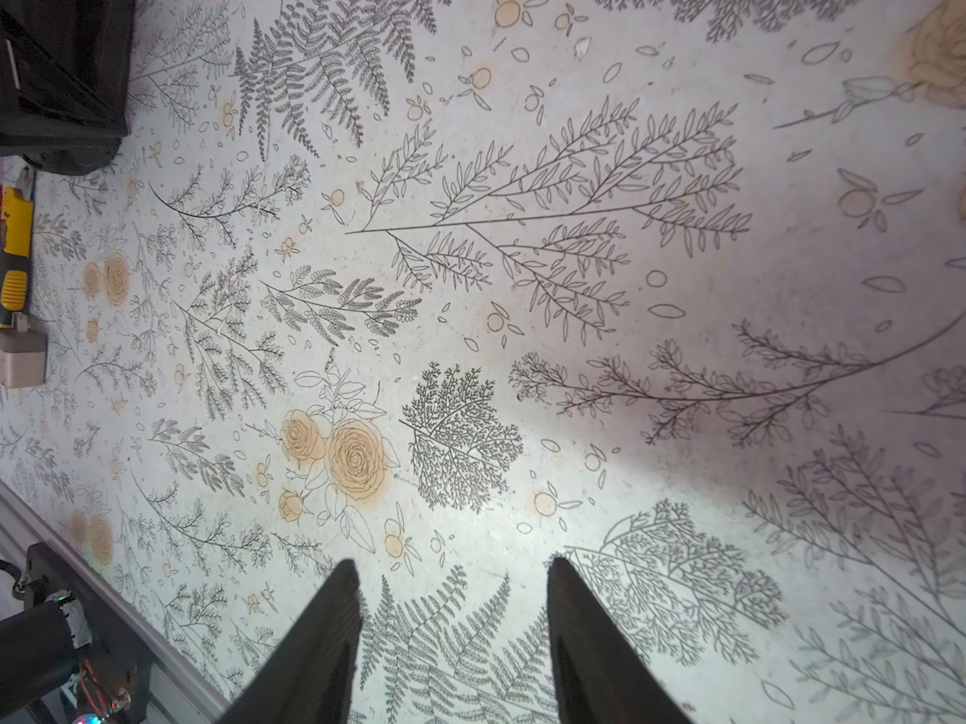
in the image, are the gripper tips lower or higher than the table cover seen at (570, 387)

Lower.

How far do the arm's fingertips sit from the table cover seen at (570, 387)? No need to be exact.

Around 9 centimetres.

